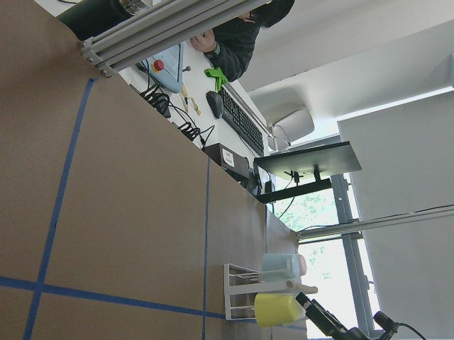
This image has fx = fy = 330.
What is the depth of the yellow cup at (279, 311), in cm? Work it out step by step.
Real span ≈ 6.6 cm
Edges: (279, 294), (279, 324)
Span in pixels = 324 - 294 = 30 px
Depth = focal length · real span / span in pixels = 330 · 6.6 / 30 = 72.6 cm
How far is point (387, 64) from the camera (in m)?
2.277
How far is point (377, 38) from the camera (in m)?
2.145
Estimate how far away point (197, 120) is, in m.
1.124
